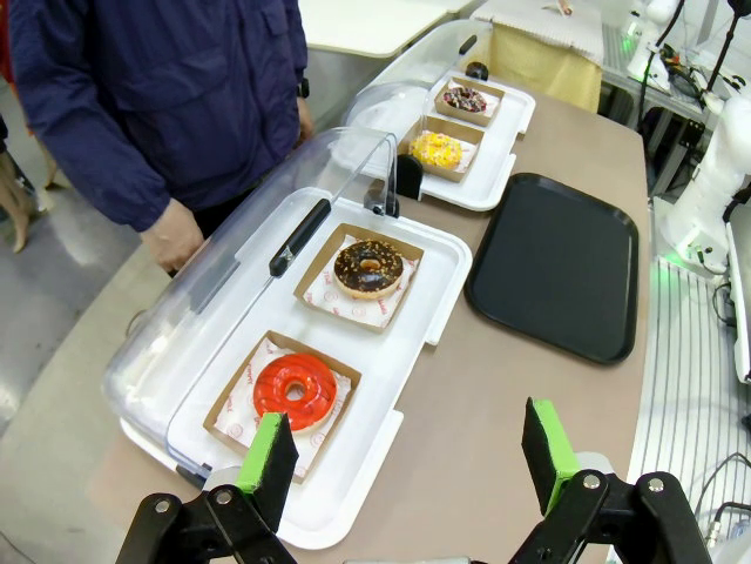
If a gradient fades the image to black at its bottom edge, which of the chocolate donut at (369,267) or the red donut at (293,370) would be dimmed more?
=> The red donut.
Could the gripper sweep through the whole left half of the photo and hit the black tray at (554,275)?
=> No.
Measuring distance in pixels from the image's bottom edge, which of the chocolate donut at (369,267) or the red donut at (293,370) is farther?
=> The chocolate donut.
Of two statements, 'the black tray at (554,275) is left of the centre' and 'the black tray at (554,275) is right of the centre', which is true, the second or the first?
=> The second.
